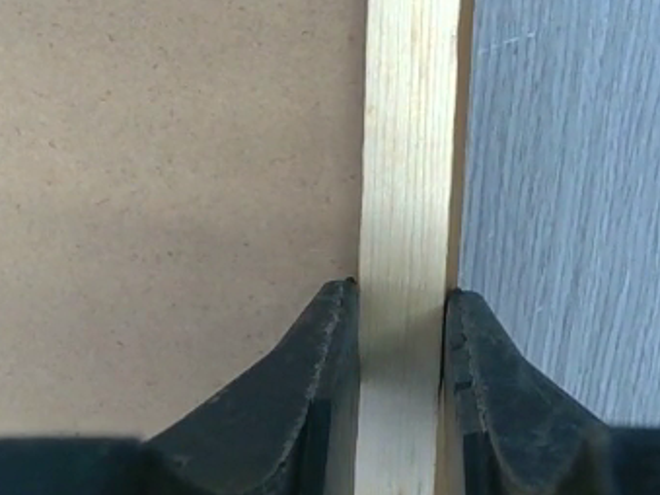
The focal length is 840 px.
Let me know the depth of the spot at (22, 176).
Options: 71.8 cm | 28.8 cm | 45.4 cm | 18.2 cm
18.2 cm
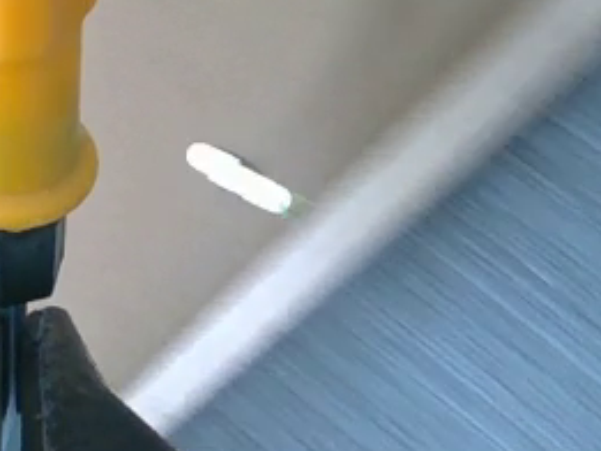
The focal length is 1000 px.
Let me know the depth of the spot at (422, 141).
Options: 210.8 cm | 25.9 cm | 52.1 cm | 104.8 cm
25.9 cm
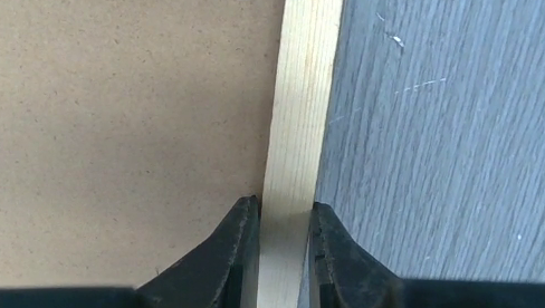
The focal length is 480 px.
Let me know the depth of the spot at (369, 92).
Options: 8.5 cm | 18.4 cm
18.4 cm
